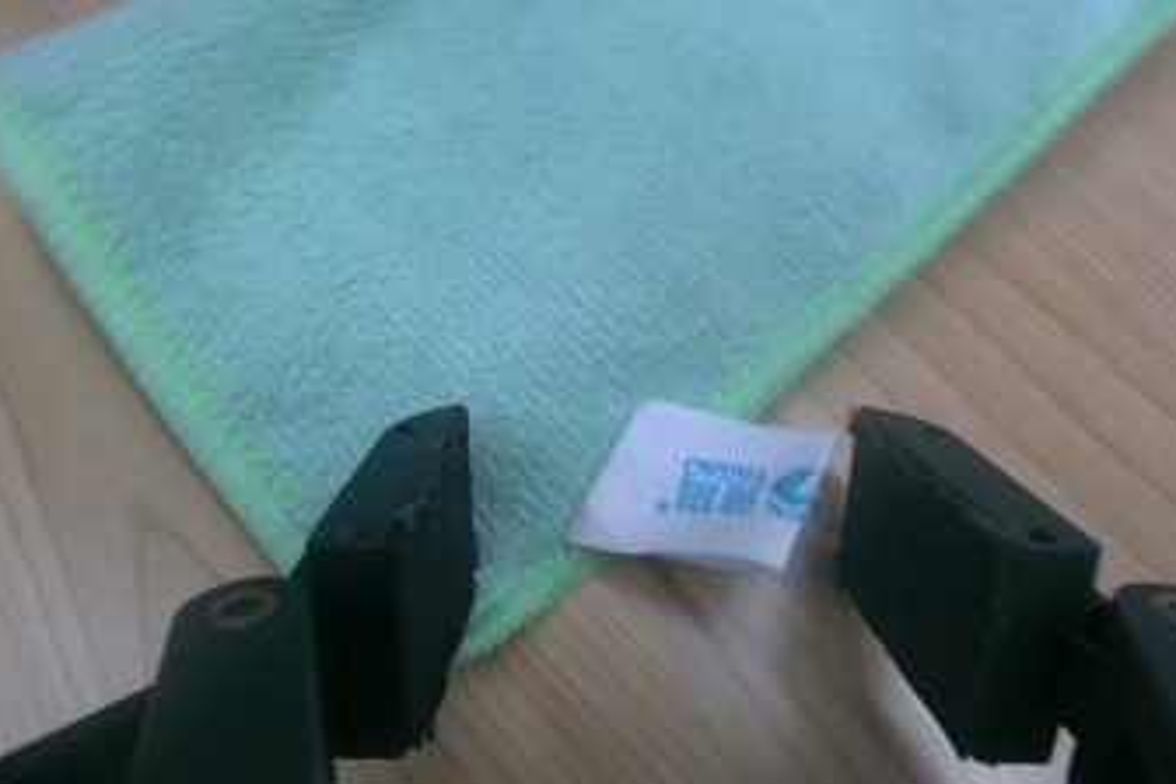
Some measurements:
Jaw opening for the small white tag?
2.5 centimeters
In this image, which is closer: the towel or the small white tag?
the small white tag
